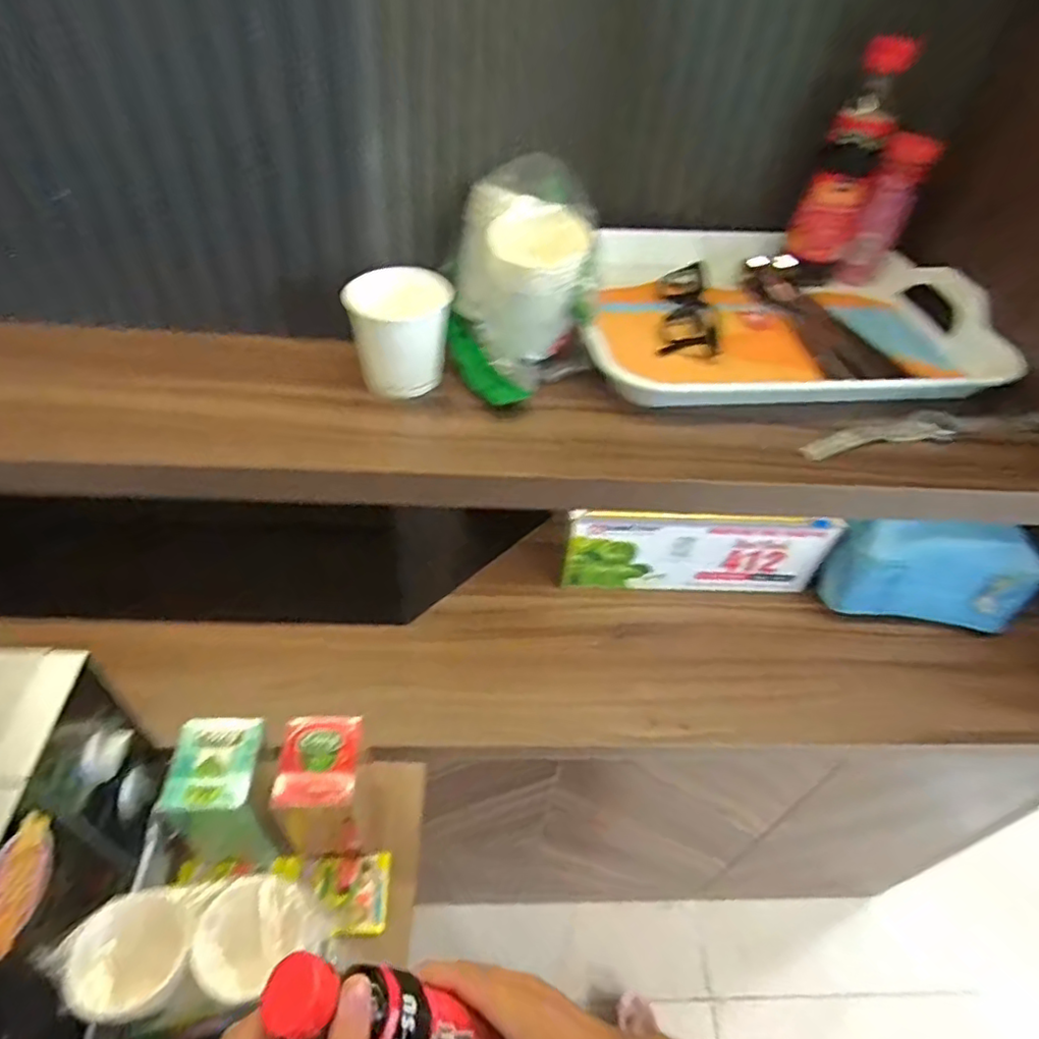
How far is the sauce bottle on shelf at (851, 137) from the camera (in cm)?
62.5
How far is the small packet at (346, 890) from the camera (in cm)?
62.4
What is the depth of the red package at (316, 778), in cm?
62.4
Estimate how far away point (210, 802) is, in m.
0.57
